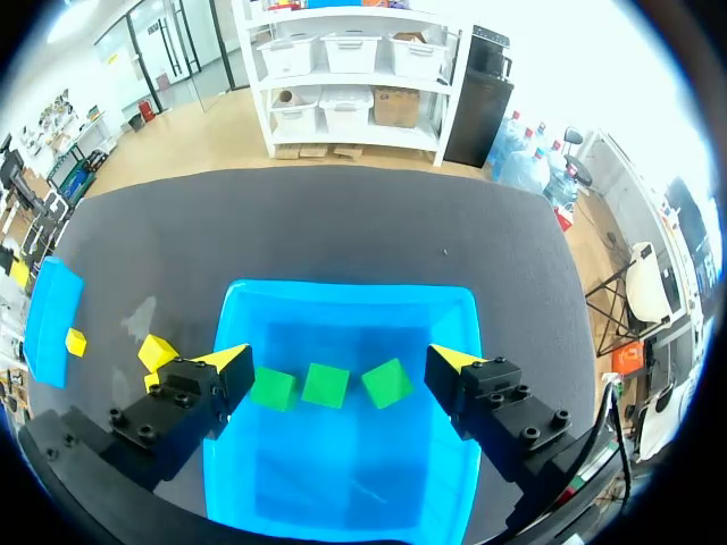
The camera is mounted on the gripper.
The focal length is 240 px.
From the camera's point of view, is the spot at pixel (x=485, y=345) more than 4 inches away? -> Yep.
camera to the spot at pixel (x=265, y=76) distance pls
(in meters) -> Looks like 0.993 meters.
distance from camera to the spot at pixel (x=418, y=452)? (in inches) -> Roughly 5.8 inches.
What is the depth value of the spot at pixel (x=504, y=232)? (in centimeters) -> The spot at pixel (x=504, y=232) sits about 25.9 centimeters away.
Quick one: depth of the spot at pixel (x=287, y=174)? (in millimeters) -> Maybe 312 millimeters.
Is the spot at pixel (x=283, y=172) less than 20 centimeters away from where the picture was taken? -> Nope.
